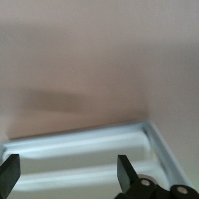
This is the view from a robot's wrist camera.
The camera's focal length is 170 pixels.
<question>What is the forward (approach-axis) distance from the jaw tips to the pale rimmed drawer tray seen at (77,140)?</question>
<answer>4.9in.</answer>
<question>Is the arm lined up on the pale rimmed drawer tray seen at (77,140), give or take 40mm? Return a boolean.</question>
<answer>True</answer>
